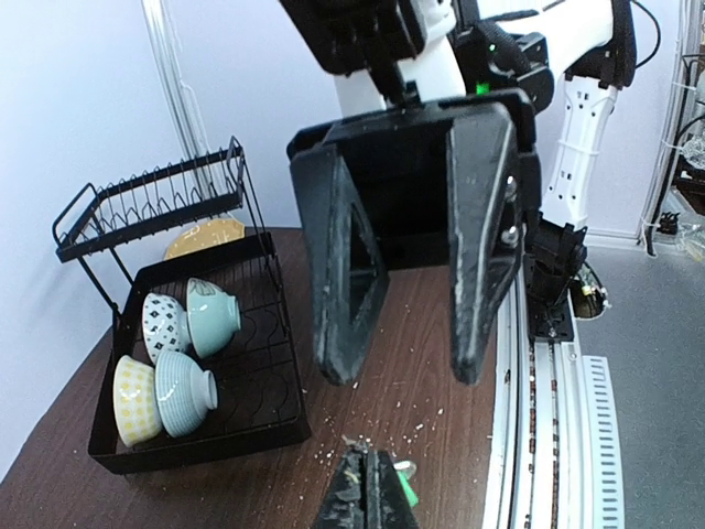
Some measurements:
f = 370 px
Which one is closer to the lens, the point at (x=153, y=166) or the point at (x=608, y=29), in this image?
[a] the point at (x=153, y=166)
[b] the point at (x=608, y=29)
-> b
How far does the point at (x=376, y=211) lie from the point of view of this shot?
[a] 40.4 in
[b] 11.4 in
[c] 21.4 in
[d] 6.0 in
-> d
From where this photo was taken, how far away is the point at (x=414, y=356)?
[a] 19.7 in
[b] 8.6 in
[c] 13.0 in
[d] 29.7 in
-> a
Identify whichever of the point at (x=340, y=126) and the point at (x=544, y=368) lies farther from the camera.
[a] the point at (x=340, y=126)
[b] the point at (x=544, y=368)
-> b
Range to the point at (x=50, y=344)?
[a] 19.1 in
[b] 4.1 in
[c] 8.9 in
-> a
Measure the point at (x=340, y=126) to the point at (x=608, y=29), straight line.
[a] 27.0 in
[b] 14.2 in
-> b
